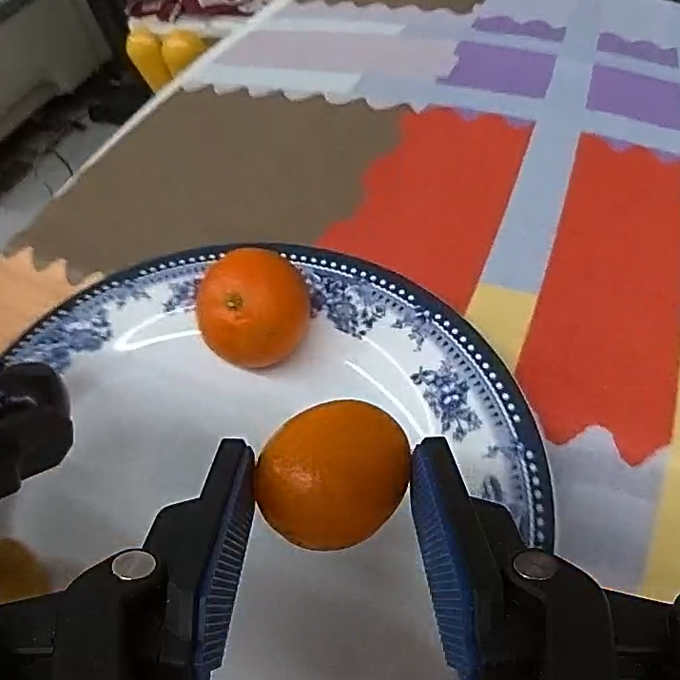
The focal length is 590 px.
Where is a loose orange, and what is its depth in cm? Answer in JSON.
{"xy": [251, 306], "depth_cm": 19.0}
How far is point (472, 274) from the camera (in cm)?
23.1
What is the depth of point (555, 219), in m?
0.245
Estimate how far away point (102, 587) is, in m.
0.070
